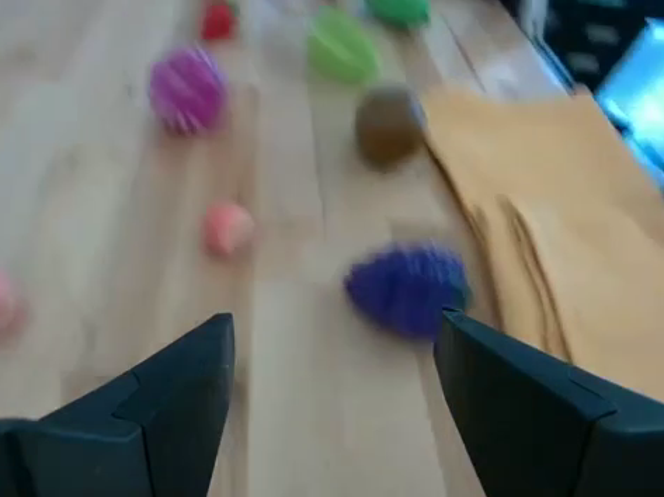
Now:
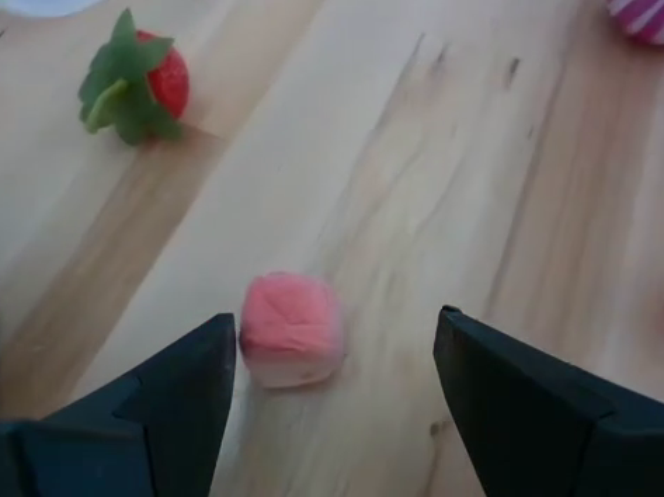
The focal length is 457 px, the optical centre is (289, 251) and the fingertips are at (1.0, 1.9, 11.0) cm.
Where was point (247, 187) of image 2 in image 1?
out of view
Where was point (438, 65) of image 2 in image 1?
[71, 157]
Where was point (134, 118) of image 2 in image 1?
out of view
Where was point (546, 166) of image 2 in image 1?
[139, 196]
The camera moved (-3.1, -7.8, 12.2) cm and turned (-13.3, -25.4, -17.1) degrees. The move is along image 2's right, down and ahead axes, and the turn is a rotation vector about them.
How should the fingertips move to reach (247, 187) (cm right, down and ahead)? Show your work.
Match in image 1: out of view, so can't triangulate
Depth by eye ≈ 15.5 cm
Right of the camera = (x - centre x) × depth / focal length = (247 - 289) × 15.5 / 457 = -1.4 cm
Down from the camera = (y - centre y) × depth / focal length = (187 - 251) × 15.5 / 457 = -2.2 cm
Offset = (right, down, depth) - fingertips = (-1.4, -2.2, 15.5) - (1.0, 1.9, 11.0) = (-2.4, -4.1, 4.5) cm
Is that point where the fingertips would close? no
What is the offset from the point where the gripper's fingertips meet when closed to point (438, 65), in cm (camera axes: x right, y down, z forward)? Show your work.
Match in image 1: (71, 157)
Lens distortion: small
Corrected for the turn = (71, 157) rotated by (13.3, 25.4, 17.1) degrees = (330, 21)
Shift in x = 330 - 438 = -108 px
Pixels from centre = 330 - 289 = 41 px
Depth = (focal length × move right - pixels from centre × move ahead) / shift = (457 × (-3.1) - 41 × 12.2) / (-108) = (-1416.7 - 500.2) / (-108) = -1916.9 / (-108) = 17.7 cm
Right of the camera = (x - centre x) × depth / focal length = (438 - 289) × 17.7 / 457 = 5.8 cm
Down from the camera = (y - centre y) × depth / focal length = (65 - 251) × 17.7 / 457 = -7.2 cm
Offset = (right, down, depth) - fingertips = (5.8, -7.2, 17.7) - (1.0, 1.9, 11.0) = (4.8, -9.1, 6.7) cm
Is that point where the fingertips would close? no
